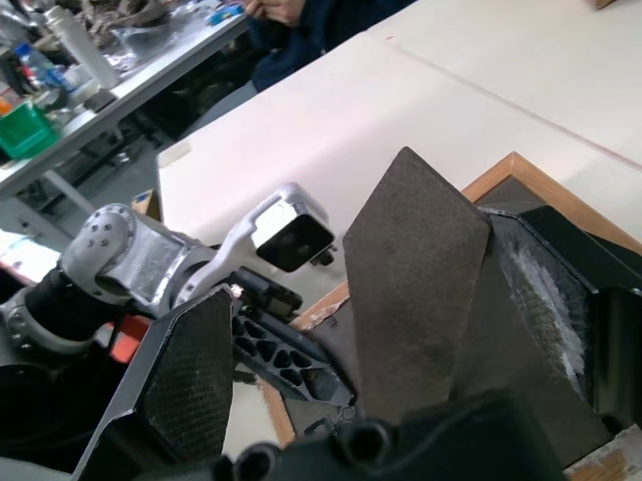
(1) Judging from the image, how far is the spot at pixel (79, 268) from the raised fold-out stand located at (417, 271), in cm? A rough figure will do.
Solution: 25 centimetres
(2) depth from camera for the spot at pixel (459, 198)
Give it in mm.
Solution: 94 millimetres
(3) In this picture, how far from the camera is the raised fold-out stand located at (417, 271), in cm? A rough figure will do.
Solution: 10 centimetres
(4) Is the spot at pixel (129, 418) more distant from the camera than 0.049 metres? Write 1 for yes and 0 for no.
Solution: 1
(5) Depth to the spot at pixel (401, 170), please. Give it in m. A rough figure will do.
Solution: 0.11 metres
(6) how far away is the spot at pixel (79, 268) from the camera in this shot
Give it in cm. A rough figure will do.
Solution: 26 centimetres
